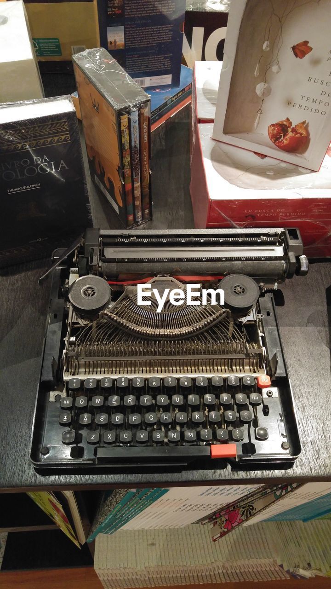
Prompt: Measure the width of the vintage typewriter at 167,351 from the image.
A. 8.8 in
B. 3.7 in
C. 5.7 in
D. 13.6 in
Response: D.

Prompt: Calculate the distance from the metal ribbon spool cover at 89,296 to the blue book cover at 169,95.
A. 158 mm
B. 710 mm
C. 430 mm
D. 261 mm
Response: C.

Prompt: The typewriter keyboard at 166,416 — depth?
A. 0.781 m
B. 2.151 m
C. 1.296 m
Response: A.

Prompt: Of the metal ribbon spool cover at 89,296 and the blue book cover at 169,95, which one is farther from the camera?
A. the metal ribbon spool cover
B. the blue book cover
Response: B.

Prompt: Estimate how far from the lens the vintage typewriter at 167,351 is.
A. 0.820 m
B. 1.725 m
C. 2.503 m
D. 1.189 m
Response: A.

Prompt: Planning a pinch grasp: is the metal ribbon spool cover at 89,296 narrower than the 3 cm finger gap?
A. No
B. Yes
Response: A.

